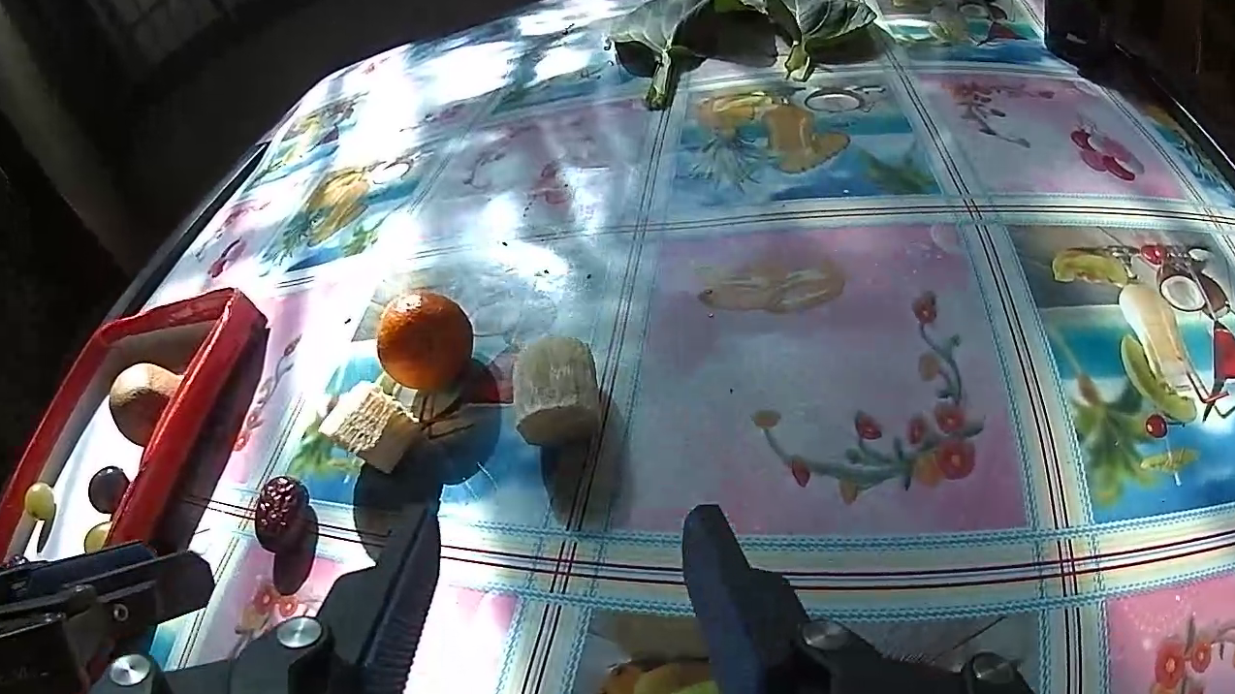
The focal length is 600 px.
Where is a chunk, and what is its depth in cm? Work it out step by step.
Position in the image: (558, 390)
Edge pixels: (544, 336), (565, 447)
Size in the image = √((565 − 544)² + (447 − 336)²) = 113 px
Actual size ≈ 3.6 cm
Depth = focal length × actual size ÷ size in the image = 600 × 3.6 ÷ 113 = 19.1 cm
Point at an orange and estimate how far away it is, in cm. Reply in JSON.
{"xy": [426, 338], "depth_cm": 21.0}
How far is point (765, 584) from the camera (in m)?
0.09
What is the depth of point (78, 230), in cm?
139.2
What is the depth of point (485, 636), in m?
0.16
